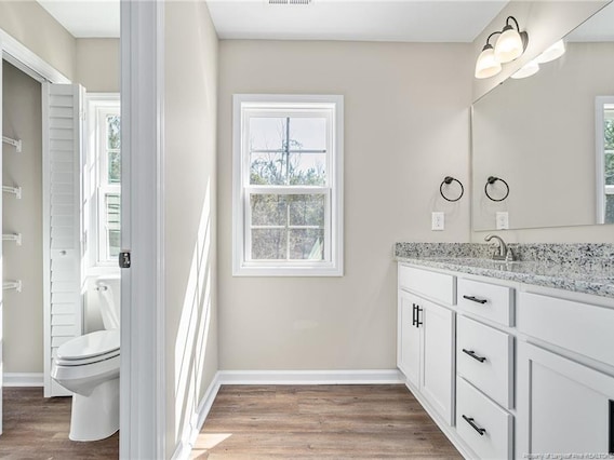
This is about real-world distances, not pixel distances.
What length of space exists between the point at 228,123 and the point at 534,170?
1.90 metres

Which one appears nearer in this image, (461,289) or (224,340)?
(461,289)

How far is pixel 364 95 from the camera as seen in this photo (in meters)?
2.61

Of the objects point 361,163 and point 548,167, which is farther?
point 361,163

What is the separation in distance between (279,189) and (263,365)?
125 centimetres

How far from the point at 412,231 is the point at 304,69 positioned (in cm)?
138

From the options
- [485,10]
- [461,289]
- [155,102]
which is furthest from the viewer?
[485,10]

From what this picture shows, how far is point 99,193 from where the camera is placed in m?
2.62

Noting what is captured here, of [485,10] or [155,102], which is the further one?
[485,10]

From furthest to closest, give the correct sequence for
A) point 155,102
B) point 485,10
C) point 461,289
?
point 485,10 → point 461,289 → point 155,102

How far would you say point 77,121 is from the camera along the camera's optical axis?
89.8 inches

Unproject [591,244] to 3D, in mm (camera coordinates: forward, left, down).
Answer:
(1698, -1279, 66)

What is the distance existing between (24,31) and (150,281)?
1.87 metres

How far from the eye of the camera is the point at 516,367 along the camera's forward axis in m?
1.34

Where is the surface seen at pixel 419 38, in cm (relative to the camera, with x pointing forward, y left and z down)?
(259, -78, -134)

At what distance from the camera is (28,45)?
2.10 metres

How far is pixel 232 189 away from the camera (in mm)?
2536

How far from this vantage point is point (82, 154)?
2.30 metres

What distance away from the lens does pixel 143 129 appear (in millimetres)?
1333

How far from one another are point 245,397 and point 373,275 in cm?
117

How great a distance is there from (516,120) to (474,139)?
0.42m

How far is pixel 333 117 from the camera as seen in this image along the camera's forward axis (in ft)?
8.62

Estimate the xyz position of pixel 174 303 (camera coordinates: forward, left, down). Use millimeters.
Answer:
(1550, 570, 318)
